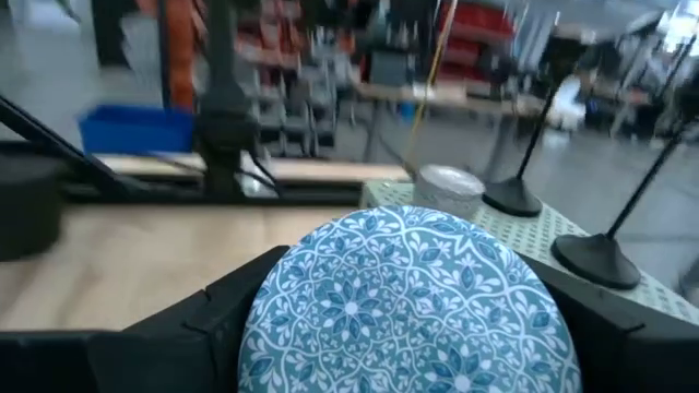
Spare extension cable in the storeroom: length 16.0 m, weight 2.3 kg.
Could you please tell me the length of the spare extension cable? The spare extension cable is 16.0 m long.
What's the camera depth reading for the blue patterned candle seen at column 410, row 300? 6.7 cm
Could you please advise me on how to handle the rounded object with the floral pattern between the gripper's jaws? Hold it gently but securely so that its patterned surface isn't scratched or dented.
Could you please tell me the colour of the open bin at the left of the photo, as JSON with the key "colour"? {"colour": "blue"}
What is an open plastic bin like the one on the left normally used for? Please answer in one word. Storage
